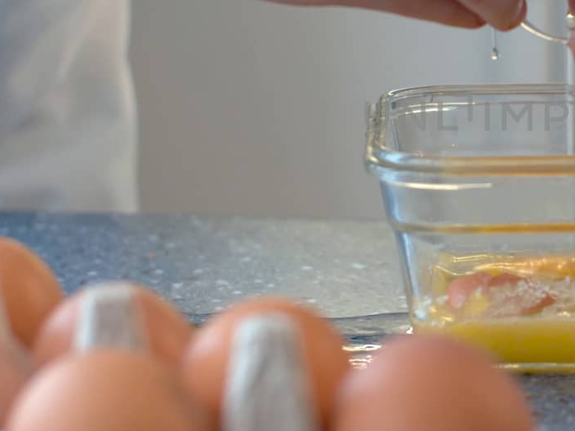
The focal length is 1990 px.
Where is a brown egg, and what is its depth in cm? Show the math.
Location: (219, 354)
Opposite edges: (185, 356), (344, 351)
Apparent size = √((344 − 185)² + (356 − 351)²) = 159 px
Real size ≈ 4.2 cm
Depth = focal length × real size / apparent size = 1990 × 4.2 / 159 = 52.6 cm
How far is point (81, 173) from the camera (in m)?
1.015
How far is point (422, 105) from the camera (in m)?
0.770
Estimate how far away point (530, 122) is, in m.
0.784
